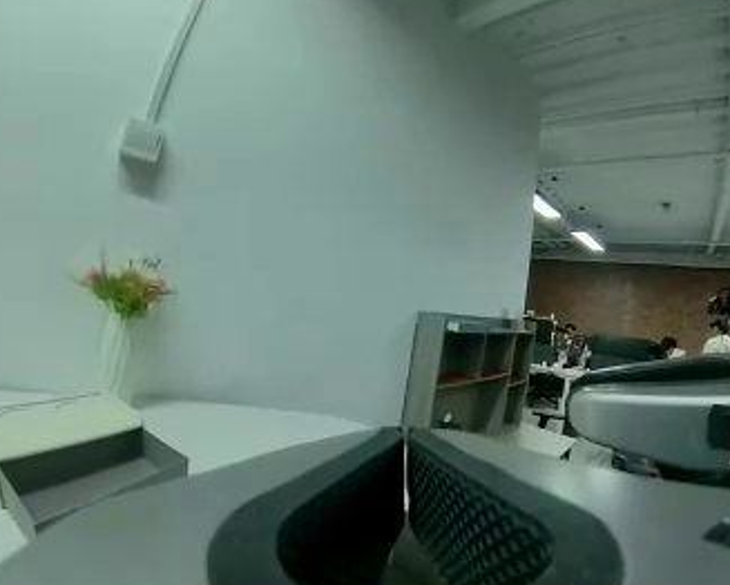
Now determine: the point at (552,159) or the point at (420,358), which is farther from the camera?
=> Out of the point at (552,159) and the point at (420,358), the one further from the camera is the point at (552,159).
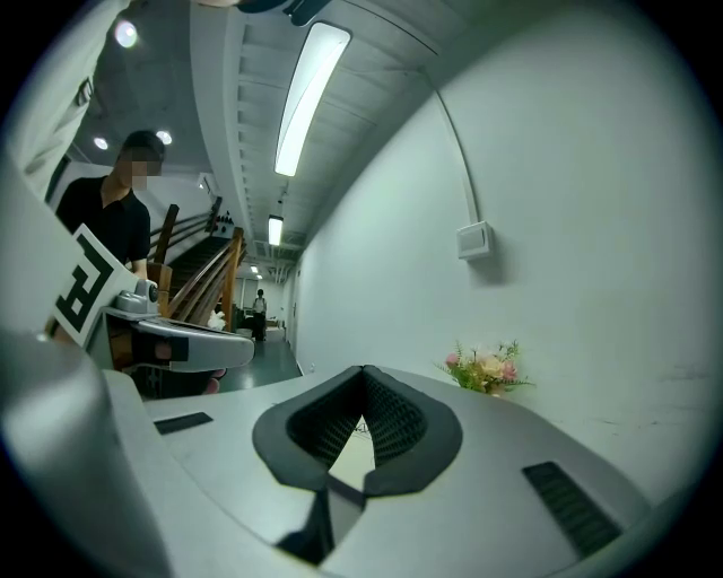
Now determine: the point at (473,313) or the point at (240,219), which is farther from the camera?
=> Out of the point at (473,313) and the point at (240,219), the one further from the camera is the point at (240,219).
